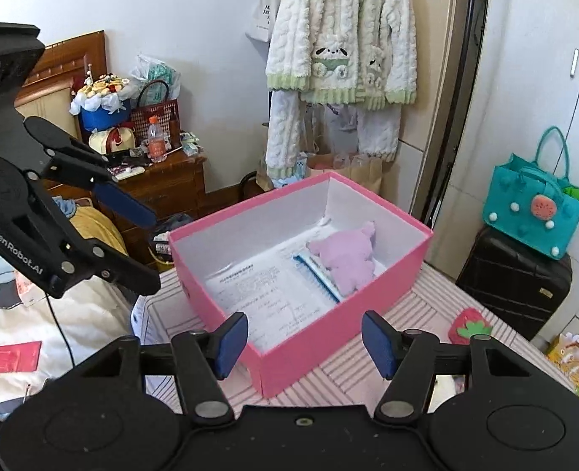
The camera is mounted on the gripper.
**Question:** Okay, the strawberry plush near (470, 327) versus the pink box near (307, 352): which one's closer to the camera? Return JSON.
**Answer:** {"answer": "pink box"}

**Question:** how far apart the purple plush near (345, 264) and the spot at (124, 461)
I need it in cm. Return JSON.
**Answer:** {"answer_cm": 41.1}

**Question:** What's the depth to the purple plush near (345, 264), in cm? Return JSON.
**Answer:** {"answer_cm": 43.4}

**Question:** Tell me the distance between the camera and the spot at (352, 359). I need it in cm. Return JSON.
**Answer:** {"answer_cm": 36.7}

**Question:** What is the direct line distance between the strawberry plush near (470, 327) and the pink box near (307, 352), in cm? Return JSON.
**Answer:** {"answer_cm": 22.8}

